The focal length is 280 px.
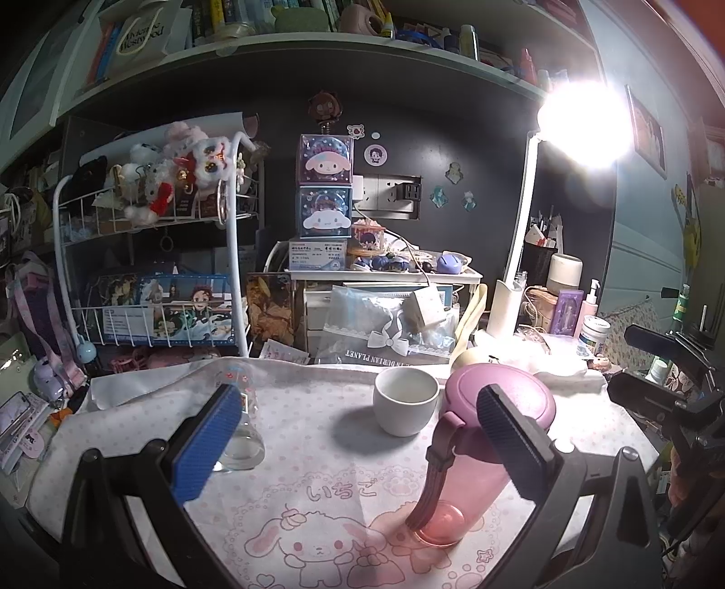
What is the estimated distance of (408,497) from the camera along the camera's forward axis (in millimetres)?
234

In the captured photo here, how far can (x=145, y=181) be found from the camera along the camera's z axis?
24.3 cm

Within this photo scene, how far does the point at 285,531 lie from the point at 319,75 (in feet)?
2.125

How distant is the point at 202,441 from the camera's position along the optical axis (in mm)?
70

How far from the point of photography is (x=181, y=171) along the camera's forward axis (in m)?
0.245

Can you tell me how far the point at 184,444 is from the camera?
0.063 metres

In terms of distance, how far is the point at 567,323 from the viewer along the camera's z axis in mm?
543

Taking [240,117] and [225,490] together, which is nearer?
[225,490]

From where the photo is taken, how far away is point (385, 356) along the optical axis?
1.442 ft

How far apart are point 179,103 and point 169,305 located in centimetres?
42.6

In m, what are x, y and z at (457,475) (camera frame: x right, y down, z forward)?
(0.058, 0.101, 0.135)

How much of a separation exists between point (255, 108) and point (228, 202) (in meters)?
0.354

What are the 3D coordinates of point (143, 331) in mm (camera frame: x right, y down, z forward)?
(-339, 41, 336)

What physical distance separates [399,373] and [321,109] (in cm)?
46.9

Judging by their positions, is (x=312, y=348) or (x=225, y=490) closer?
(x=225, y=490)

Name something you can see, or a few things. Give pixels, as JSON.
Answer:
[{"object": "small glass flask", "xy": [240, 426]}]

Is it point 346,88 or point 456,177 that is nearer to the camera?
point 346,88

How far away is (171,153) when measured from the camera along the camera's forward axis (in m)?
0.264
